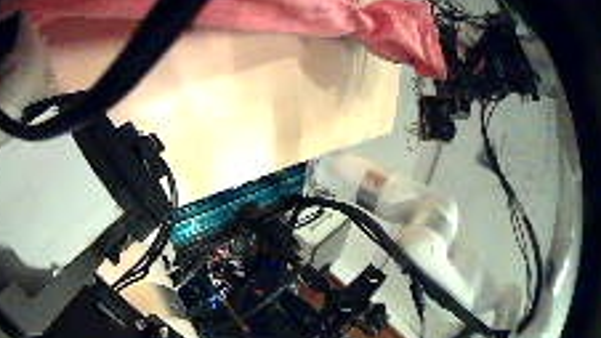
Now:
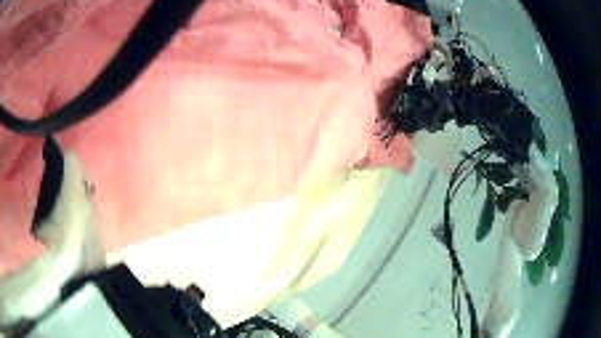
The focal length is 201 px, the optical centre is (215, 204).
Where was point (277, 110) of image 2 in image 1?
out of view
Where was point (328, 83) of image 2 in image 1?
out of view
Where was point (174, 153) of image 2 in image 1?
out of view
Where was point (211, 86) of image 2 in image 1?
out of view
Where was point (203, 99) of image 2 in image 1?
out of view
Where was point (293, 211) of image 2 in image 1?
out of view
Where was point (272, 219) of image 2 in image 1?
out of view
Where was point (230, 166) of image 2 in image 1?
out of view
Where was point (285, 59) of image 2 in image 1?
out of view
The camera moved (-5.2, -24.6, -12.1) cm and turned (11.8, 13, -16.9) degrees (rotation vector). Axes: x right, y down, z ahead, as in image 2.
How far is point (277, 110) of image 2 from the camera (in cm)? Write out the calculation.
Match in image 1: out of view, so can't triangulate
Depth by eye ≈ 16.8 cm
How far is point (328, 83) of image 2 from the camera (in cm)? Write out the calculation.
Match in image 1: out of view, so can't triangulate
Depth by eye ≈ 17.3 cm
